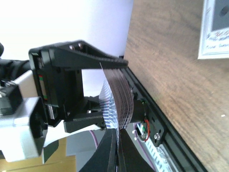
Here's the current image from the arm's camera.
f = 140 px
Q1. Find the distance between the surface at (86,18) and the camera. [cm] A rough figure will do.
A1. 51 cm.

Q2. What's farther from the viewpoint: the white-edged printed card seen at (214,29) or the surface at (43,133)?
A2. The white-edged printed card seen at (214,29).

